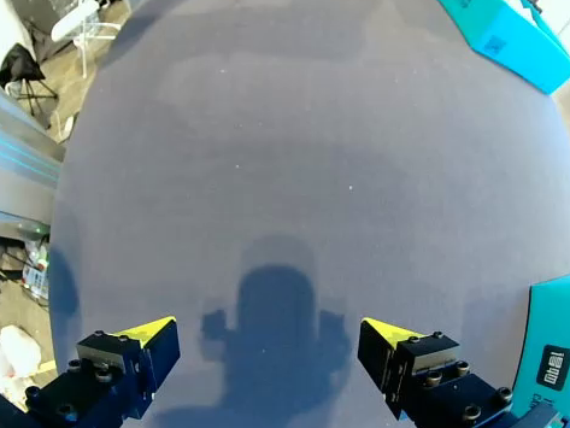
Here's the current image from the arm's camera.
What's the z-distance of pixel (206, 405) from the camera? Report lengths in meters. The camera is 0.189 meters from pixel (206, 405).
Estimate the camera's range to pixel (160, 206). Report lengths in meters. The depth is 0.230 meters.
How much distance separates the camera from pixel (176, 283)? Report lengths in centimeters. Close to 21.5 centimeters.
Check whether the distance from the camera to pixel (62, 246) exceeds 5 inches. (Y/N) Y.
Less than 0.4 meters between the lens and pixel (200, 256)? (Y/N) Y.
